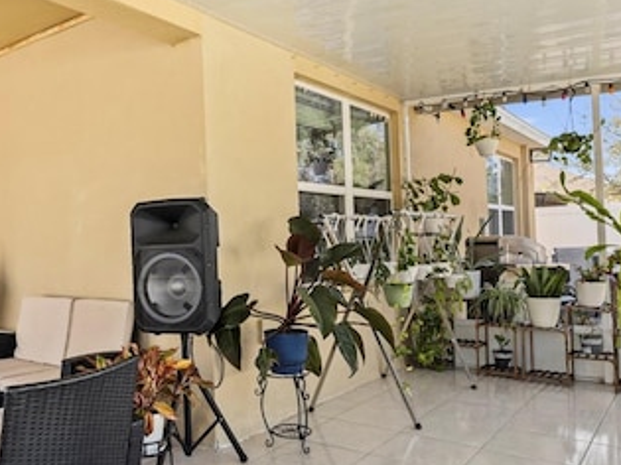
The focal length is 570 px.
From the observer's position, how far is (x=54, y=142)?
3.93 m

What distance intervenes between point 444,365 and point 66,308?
11.5 ft

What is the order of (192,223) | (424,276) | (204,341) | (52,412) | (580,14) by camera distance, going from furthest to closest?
(424,276), (580,14), (204,341), (192,223), (52,412)

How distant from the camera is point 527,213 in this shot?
10316 mm

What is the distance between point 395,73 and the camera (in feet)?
16.5

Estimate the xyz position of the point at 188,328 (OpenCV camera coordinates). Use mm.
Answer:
(-619, 482, 2802)

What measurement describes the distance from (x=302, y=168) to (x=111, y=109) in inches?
59.6

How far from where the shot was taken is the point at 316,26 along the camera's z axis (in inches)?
150

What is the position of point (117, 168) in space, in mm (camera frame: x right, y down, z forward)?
(-1265, -421, 3599)

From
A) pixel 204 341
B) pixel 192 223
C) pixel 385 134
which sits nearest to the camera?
pixel 192 223

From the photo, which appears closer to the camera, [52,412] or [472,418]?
[52,412]

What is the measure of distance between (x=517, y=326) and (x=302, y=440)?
8.69ft

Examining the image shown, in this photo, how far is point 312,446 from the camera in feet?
11.2

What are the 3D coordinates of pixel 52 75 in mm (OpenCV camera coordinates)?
(-1887, -1154, 3959)

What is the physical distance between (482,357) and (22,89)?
4512 millimetres

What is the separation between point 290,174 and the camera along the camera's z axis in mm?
4140

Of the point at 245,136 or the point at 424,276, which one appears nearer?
the point at 245,136

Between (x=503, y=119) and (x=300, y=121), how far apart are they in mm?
4333

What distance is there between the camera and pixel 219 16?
3475mm

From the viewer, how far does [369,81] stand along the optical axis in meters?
5.24

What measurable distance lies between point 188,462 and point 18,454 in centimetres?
166

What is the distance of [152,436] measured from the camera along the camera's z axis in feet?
8.69

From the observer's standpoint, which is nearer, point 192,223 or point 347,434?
point 192,223
